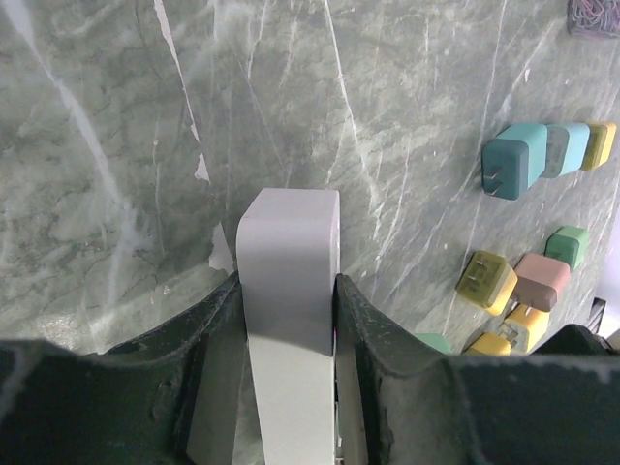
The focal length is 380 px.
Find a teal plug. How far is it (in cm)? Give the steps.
Location: (567, 138)
Opposite edges: (563, 174), (569, 123)
Span in the image = sqrt((569 - 563)^2 + (174 - 123)^2) = 51 px
Physical span ≈ 4.0 cm
Depth = focal length * physical span / span in the image = 380 * 4.0 / 51 = 29.8 cm
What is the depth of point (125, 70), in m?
0.121
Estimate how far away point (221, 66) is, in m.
0.139
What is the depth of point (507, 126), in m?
0.281
